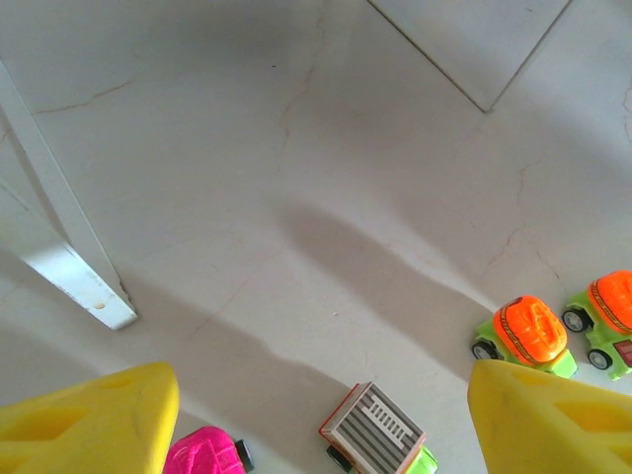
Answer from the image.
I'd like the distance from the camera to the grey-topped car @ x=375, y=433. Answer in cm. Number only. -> 14.6
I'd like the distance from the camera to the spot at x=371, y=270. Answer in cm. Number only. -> 21.7
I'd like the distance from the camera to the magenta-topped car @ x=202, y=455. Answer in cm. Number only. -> 13.8
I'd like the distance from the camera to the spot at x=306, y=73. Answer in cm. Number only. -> 28.0
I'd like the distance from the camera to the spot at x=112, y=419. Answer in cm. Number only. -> 6.7
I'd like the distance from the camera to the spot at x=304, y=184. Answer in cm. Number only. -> 23.6
